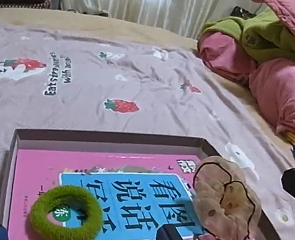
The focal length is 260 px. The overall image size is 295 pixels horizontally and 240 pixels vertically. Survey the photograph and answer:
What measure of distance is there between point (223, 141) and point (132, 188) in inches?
10.48

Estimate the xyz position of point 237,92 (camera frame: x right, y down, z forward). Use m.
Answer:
(0.323, -0.102, 0.894)

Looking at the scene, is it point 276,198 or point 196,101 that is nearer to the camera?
point 276,198

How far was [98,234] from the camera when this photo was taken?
245 mm

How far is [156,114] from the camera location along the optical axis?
55.3 cm

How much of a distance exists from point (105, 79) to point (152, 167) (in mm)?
316

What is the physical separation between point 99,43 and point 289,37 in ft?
2.232

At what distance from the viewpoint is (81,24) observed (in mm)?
1221

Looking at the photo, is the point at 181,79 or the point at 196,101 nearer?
the point at 196,101

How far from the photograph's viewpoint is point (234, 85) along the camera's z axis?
96.7cm

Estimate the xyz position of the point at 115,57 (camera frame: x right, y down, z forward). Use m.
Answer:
(-0.088, -0.186, 0.773)

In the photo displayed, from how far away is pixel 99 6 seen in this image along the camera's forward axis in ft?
8.539

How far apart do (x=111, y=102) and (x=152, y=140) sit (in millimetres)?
162

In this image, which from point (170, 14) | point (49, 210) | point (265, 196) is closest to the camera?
point (49, 210)

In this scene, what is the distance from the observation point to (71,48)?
0.775 meters

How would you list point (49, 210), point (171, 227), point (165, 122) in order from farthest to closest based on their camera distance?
point (165, 122) → point (49, 210) → point (171, 227)

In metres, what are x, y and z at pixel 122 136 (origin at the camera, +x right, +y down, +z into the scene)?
(-0.037, 0.025, 0.390)

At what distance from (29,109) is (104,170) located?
0.188m

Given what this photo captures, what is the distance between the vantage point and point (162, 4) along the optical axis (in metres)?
2.797

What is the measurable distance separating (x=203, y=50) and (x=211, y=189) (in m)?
0.908

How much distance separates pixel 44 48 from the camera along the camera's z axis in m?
0.715

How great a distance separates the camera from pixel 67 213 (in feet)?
0.845

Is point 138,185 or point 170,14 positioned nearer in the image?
point 138,185
